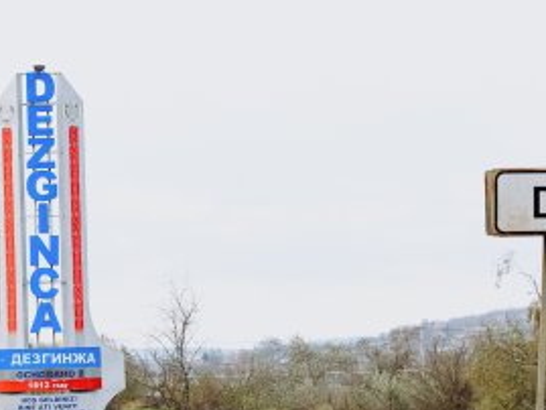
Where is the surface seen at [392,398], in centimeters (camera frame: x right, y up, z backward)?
(505, -822, -5912)

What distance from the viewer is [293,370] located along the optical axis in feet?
174

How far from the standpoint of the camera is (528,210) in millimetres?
10534

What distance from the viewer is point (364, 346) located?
73.0 meters

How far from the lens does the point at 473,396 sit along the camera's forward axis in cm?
5408

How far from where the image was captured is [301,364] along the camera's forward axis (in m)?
56.4

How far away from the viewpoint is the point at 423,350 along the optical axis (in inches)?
2435

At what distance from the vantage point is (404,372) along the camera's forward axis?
2412 inches

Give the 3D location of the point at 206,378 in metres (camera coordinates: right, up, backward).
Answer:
(-2.20, -5.71, -45.51)

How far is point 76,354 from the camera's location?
70.5 feet

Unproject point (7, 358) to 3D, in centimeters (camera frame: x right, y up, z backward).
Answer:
(-412, -238, -2123)

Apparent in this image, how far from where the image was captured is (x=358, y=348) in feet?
243

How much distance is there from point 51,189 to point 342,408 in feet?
131

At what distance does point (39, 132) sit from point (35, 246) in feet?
5.79
